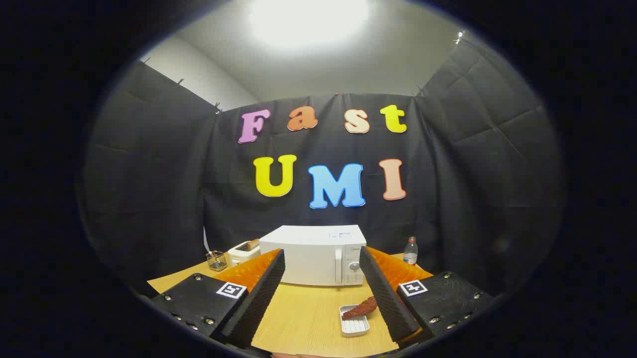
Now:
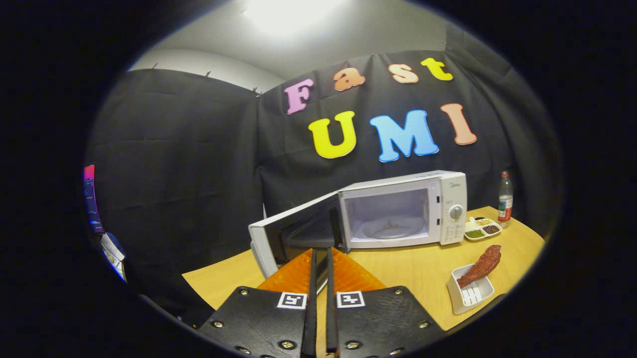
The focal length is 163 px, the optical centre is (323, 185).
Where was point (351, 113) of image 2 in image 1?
[294, 157]
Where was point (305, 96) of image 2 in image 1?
[258, 128]
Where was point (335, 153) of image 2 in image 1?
[272, 192]
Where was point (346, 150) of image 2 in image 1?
[282, 192]
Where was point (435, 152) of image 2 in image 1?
[361, 205]
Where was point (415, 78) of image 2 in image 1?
[366, 128]
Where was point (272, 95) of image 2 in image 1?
[230, 117]
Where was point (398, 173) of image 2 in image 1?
[323, 220]
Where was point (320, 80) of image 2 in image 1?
[276, 113]
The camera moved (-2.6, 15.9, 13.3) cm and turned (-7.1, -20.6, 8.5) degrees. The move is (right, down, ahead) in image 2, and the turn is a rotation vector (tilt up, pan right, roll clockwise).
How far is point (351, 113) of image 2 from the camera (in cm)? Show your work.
Match in image 1: (294, 157)
Lens distortion: too large to triangulate
Depth by eye: about 90.8 cm
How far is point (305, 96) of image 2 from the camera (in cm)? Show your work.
Match in image 1: (258, 128)
Lens distortion: too large to triangulate
Depth by eye: about 105.7 cm
